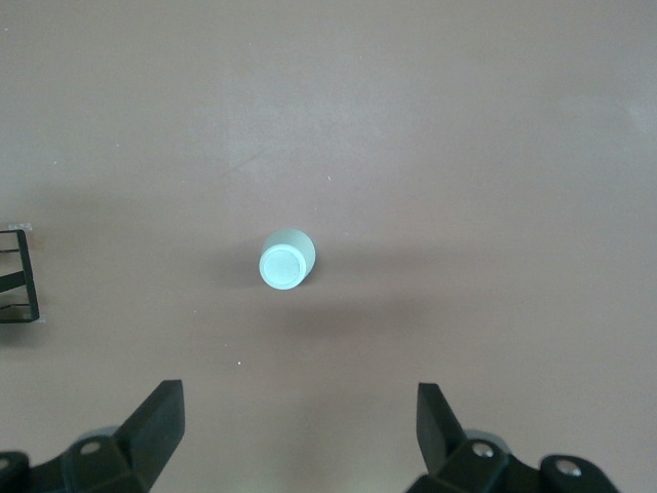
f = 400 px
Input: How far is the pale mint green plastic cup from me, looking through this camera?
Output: around 0.474 meters
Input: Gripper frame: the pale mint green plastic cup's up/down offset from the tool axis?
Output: up by 0.020 meters
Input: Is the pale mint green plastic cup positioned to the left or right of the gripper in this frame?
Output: left
